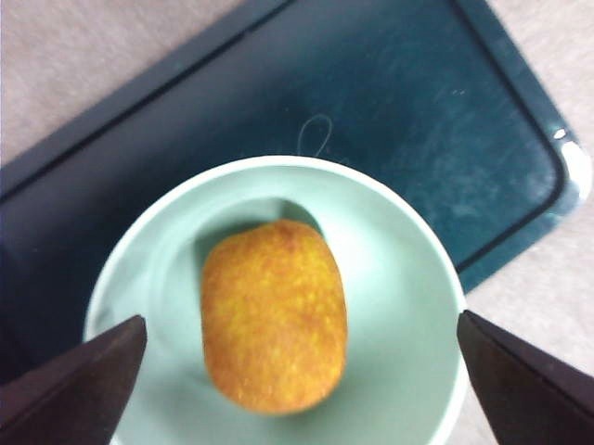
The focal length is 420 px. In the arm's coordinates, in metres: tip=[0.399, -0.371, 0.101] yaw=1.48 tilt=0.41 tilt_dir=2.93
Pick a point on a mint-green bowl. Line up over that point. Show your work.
Mint-green bowl: at (399, 279)
Going straight down, the gripper lands at: (303, 312)
Error right in the picture ≈ 0.040 m
Error up in the picture ≈ 0.010 m
Picture right, in the arm's axes = (cos(yaw), sin(yaw)) = (cos(1.48), sin(1.48)) = (0.091, 0.996)
Picture up, in the arm's axes = (-sin(yaw), cos(yaw)) = (-0.996, 0.091)
Move = error right × picture right + error up × picture up = 0.040 × (0.091, 0.996) + 0.010 × (-0.996, 0.091) = (-0.006, 0.041) m
Goal = tip + move = (0.399, -0.371) + (-0.006, 0.041) = (0.393, -0.330) m
Length of the move = √((-0.006)² + 0.041²) = 0.041 m
Lined up to begin with (within 0.02 m)? 0.041 ≥ 0.02, so no
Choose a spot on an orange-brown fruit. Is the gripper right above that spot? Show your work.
Orange-brown fruit: at (274, 316)
Going straight down, the gripper lands at: (303, 312)
Error right in the picture ≈ -0.010 m
Error up in the picture ≈ -0.001 m
Picture right, in the arm's axes = (cos(yaw), sin(yaw)) = (cos(1.48), sin(1.48)) = (0.091, 0.996)
Picture up, in the arm's axes = (-sin(yaw), cos(yaw)) = (-0.996, 0.091)
Move = error right × picture right + error up × picture up = -0.010 × (0.091, 0.996) + (-0.001) × (-0.996, 0.091) = (0.000, -0.010) m
Goal = tip + move = (0.399, -0.371) + (0.000, -0.010) = (0.399, -0.381) m
Length of the move = √(0.000² + (-0.010)²) = 0.010 m
Lined up (within 0.02 m)? 0.010 < 0.02, so yes
